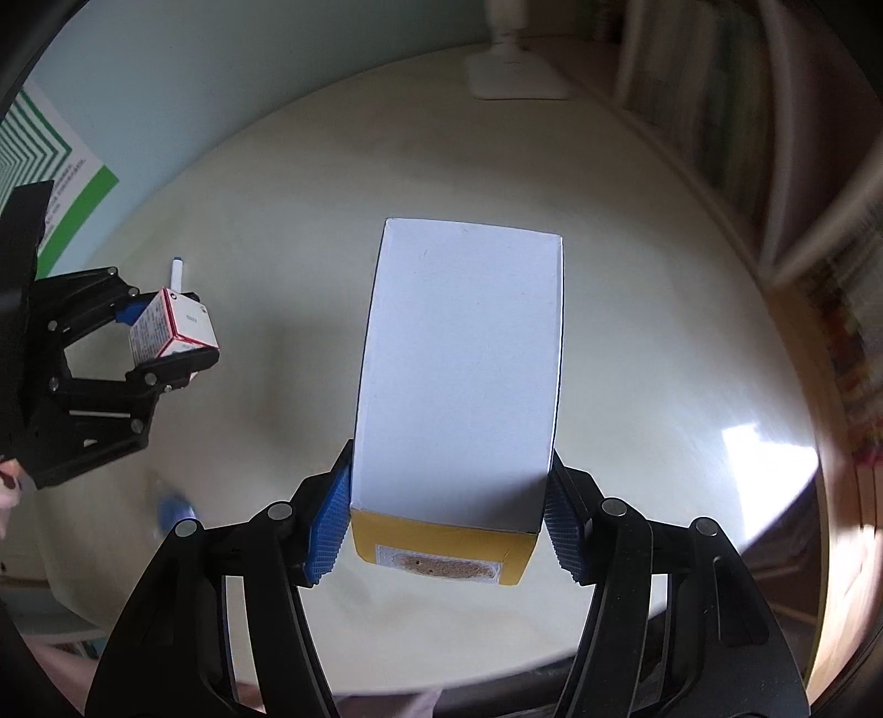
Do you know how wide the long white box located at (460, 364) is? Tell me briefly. 0.056 m or so.
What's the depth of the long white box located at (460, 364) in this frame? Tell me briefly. It's 0.092 m away.
